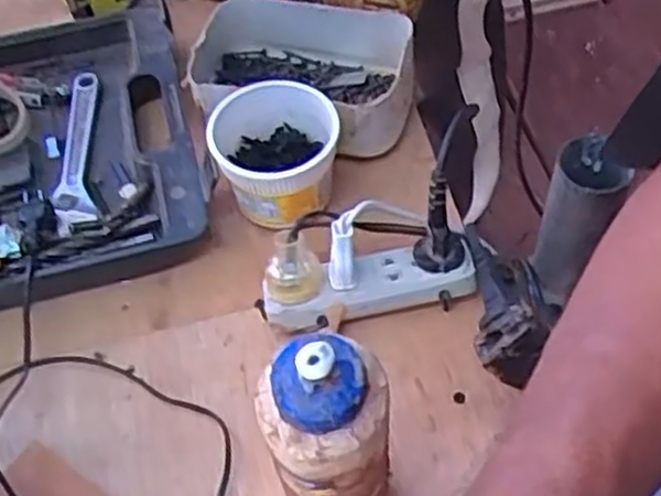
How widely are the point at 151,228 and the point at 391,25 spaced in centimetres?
25.5

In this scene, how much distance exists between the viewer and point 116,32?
75.8 cm

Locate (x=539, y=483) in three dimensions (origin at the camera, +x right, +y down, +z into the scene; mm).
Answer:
(65, 73, 258)

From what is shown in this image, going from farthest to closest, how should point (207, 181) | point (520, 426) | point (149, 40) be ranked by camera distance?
point (149, 40) → point (207, 181) → point (520, 426)

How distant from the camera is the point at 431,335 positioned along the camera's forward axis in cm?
58.4

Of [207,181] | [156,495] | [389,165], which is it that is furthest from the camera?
[389,165]

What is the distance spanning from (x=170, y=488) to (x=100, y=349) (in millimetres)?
121

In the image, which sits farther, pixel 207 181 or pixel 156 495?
pixel 207 181

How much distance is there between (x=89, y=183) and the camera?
27.16 inches

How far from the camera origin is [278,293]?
566 mm

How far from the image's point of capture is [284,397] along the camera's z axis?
0.355 m

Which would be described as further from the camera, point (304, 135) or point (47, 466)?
point (304, 135)

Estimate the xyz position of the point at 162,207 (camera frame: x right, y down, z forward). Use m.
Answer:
(-0.129, -0.031, 0.646)

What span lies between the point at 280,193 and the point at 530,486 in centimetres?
37.6

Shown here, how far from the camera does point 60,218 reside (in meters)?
0.656

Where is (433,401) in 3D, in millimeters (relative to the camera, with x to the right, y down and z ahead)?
(69, 103, 556)

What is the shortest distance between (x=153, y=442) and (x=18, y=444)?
0.302ft

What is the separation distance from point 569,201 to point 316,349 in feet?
0.831

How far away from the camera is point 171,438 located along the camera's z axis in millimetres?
549

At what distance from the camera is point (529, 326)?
0.494 m

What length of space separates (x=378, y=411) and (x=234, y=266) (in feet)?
0.963

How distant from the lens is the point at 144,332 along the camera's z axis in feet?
1.990

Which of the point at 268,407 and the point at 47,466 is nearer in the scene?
the point at 268,407
